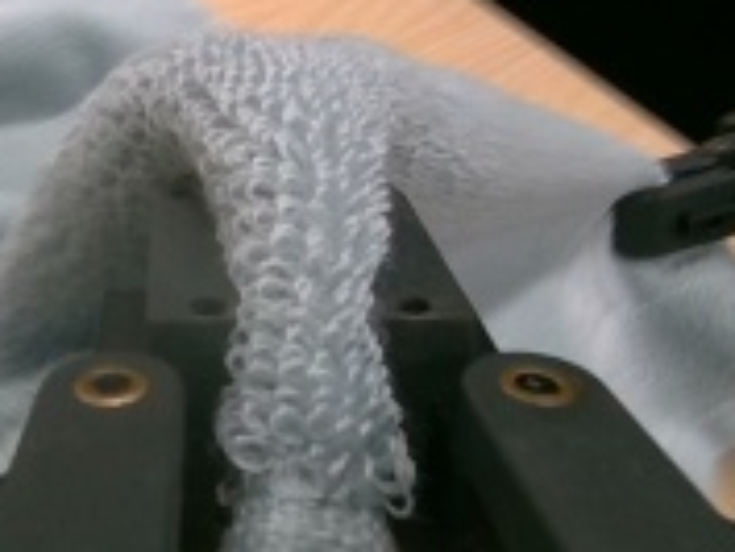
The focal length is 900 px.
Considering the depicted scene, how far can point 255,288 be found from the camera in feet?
0.278

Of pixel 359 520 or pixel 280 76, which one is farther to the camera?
pixel 280 76

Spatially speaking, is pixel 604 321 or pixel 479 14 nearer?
pixel 604 321

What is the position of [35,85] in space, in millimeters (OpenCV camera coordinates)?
(-116, -67, 299)

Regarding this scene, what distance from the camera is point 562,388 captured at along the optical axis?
78mm

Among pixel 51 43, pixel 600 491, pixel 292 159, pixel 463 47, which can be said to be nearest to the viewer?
pixel 600 491

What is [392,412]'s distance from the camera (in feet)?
0.269

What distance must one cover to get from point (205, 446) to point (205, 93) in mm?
46

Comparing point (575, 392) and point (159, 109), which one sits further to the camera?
point (159, 109)

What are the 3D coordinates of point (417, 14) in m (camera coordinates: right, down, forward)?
(0.028, -0.154, 0.536)

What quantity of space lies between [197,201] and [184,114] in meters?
0.011

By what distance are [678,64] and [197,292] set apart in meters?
1.027

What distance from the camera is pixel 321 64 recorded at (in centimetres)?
11.2

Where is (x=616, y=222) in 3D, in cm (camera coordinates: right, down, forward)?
(7.7, -1.8, 30.8)

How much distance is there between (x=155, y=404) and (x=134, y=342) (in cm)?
1.8

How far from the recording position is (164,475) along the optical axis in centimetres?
6.2

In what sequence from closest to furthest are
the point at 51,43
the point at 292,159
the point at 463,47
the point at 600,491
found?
the point at 600,491 → the point at 292,159 → the point at 51,43 → the point at 463,47

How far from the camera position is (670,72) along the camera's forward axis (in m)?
1.035

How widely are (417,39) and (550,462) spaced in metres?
0.463

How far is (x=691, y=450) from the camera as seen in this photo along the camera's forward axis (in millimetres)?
330

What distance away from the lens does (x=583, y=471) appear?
0.068 m

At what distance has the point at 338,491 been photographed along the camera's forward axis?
3.09 inches
